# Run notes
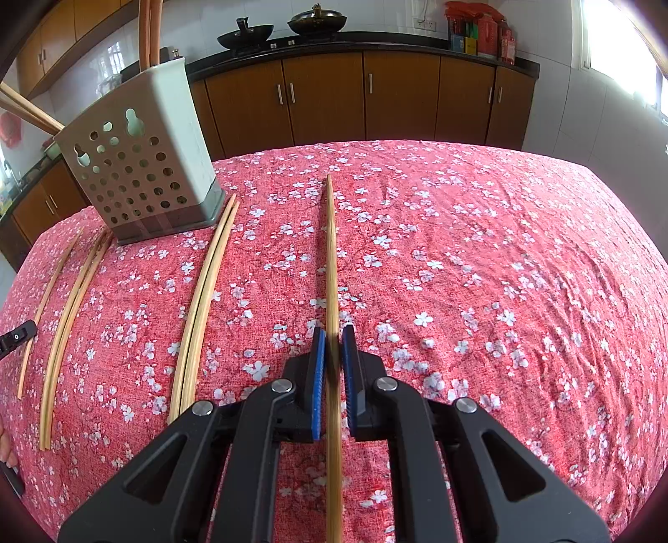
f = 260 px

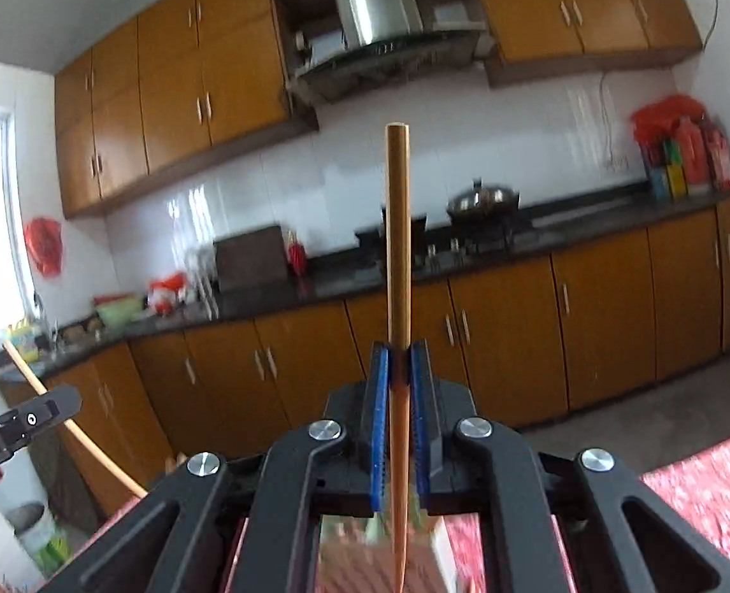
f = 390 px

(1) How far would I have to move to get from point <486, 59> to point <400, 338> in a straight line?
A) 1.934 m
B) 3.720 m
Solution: A
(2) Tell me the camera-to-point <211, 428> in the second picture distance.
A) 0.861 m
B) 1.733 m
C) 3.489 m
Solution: B
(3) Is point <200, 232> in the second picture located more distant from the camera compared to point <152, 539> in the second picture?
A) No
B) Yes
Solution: B
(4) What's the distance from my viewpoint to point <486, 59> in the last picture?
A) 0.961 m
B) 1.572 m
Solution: B
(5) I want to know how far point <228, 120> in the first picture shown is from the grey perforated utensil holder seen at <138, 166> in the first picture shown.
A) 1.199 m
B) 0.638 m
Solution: A
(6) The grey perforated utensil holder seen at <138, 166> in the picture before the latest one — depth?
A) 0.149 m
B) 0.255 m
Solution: A
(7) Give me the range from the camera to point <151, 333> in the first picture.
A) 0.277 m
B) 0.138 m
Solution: B
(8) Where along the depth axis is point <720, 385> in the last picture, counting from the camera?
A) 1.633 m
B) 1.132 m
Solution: B
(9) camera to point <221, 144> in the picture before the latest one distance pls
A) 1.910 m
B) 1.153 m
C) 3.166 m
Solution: B
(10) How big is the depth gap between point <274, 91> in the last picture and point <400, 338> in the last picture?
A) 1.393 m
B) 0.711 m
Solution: A
